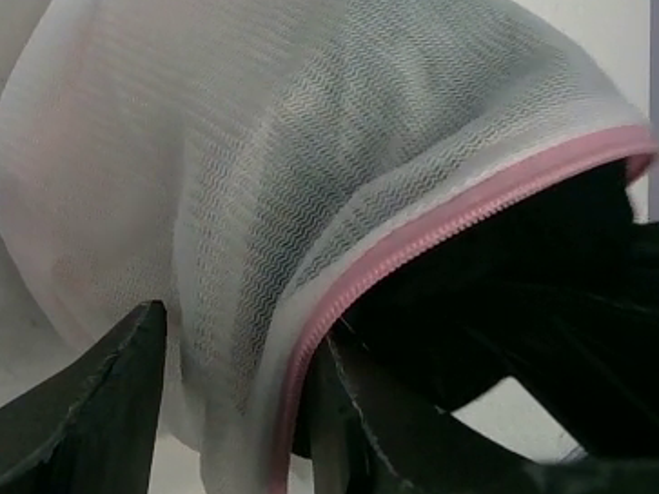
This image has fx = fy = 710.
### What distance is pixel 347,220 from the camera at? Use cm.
12.7

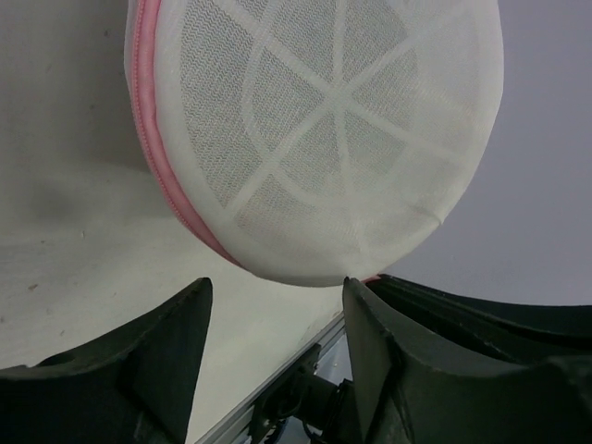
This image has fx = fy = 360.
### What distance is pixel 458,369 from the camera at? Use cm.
6.3

